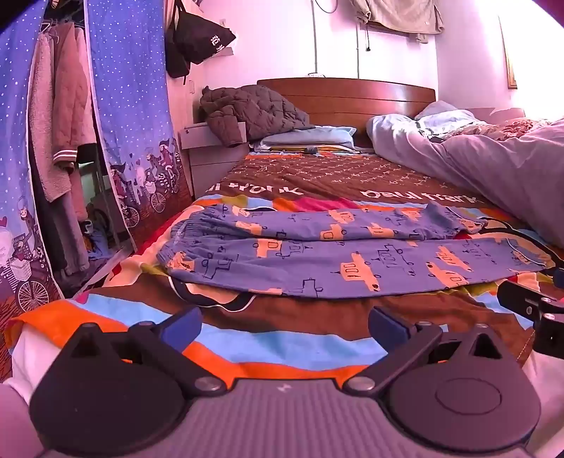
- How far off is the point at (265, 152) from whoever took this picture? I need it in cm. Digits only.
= 147.8
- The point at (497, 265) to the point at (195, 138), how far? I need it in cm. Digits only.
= 155.5
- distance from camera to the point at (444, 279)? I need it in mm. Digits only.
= 292
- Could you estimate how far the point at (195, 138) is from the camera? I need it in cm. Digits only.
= 141.2
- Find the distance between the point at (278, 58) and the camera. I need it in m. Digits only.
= 1.660
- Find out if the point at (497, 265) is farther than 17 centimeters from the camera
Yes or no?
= yes
